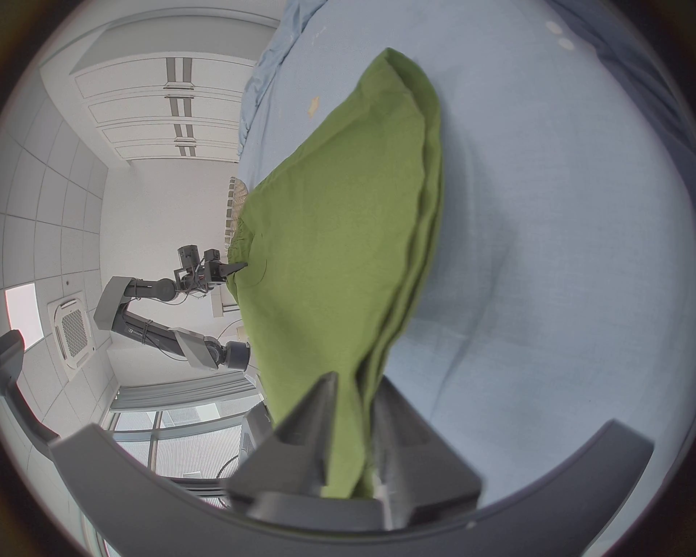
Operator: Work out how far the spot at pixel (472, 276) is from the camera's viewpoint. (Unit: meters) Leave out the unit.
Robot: 0.086
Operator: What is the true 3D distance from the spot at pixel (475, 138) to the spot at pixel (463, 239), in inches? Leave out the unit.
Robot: 2.2
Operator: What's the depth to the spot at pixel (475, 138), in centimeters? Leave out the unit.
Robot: 7.4
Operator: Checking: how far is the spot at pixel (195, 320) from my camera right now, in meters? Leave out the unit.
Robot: 2.695
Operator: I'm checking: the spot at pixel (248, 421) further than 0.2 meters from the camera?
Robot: Yes.
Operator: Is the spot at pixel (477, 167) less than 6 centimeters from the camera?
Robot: No.
